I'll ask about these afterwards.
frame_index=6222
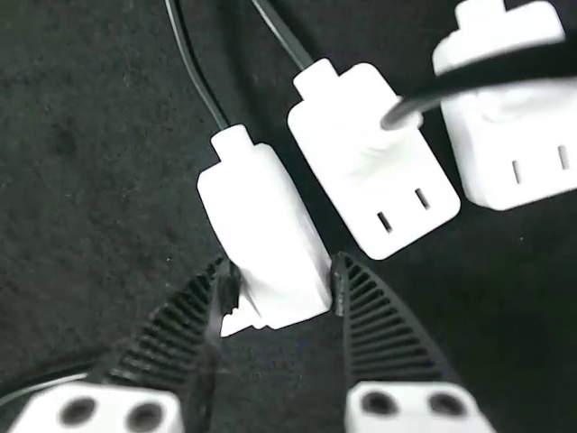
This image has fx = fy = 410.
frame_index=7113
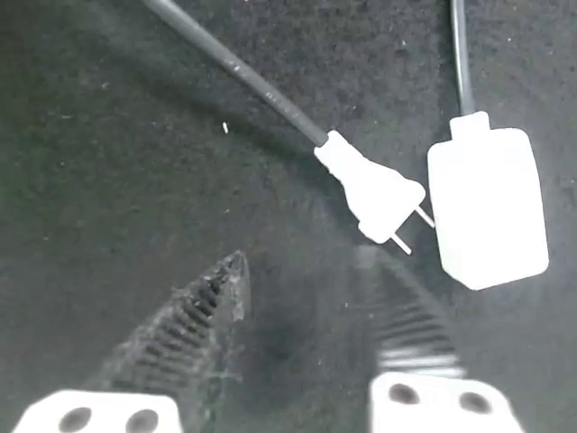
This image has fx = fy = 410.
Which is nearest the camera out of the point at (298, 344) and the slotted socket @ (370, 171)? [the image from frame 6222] The slotted socket @ (370, 171)
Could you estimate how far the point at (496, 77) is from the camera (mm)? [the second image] ~145 mm
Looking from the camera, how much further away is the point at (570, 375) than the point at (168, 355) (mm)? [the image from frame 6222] ~52 mm
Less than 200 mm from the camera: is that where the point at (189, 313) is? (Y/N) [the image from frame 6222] Y
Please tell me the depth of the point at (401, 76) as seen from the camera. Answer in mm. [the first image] ~122 mm
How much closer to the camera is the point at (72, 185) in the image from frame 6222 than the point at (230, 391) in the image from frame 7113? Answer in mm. 21 mm
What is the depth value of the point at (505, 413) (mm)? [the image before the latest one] ~145 mm
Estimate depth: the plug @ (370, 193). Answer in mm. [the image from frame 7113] ~133 mm
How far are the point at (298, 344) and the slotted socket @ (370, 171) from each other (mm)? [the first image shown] ~68 mm
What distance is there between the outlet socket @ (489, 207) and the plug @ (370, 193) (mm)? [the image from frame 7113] ~38 mm
